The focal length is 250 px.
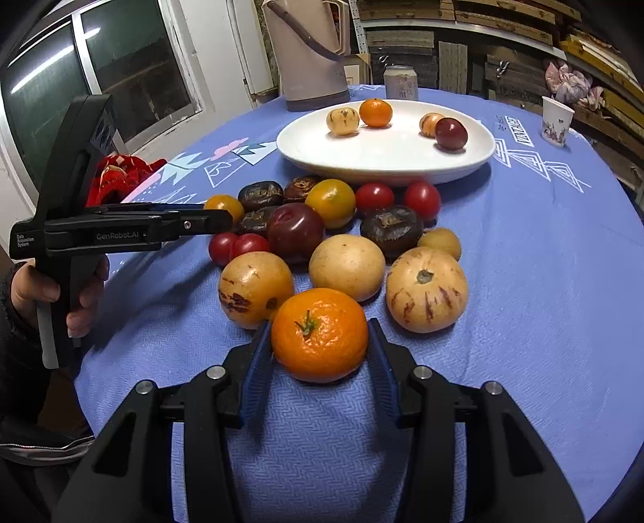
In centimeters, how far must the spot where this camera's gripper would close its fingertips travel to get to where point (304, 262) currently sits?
5.9

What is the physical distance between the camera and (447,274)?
0.11 meters

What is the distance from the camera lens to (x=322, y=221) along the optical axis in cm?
16.0

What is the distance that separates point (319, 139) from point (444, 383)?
1.045 feet

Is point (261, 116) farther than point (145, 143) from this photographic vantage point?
No

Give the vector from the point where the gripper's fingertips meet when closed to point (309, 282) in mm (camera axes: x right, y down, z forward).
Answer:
(-7, -25, 33)

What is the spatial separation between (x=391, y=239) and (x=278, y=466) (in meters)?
0.14

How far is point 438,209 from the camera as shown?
164 mm

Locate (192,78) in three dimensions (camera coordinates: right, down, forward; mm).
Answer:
(-745, -1110, 1016)

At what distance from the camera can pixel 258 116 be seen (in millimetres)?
524

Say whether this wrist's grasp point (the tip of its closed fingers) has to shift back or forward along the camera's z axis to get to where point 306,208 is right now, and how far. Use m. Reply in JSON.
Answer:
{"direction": "forward", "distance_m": 0.025}

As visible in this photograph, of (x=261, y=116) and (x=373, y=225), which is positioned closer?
(x=373, y=225)

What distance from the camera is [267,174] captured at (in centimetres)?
28.1

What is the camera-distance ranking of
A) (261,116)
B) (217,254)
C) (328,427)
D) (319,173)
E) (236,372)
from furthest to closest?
1. (261,116)
2. (319,173)
3. (217,254)
4. (328,427)
5. (236,372)

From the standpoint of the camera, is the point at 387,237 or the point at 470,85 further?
the point at 470,85

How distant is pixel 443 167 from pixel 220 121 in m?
1.53

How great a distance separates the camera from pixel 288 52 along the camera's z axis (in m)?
0.38

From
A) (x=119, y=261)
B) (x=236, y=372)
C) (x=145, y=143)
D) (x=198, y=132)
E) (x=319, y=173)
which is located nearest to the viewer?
(x=236, y=372)

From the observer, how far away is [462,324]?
4.76 inches

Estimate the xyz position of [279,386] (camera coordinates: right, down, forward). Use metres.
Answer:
(-0.020, 0.064, 0.118)

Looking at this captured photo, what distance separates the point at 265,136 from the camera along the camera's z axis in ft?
1.29

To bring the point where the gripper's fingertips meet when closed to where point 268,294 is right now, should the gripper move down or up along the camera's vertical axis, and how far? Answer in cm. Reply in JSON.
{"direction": "up", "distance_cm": 2.2}

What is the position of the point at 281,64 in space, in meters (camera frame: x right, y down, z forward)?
(-0.082, -0.451, 0.417)

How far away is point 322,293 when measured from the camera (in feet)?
0.36

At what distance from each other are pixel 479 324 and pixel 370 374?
0.07 m

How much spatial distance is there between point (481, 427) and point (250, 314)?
10.9 cm

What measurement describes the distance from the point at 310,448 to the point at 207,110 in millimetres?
1656
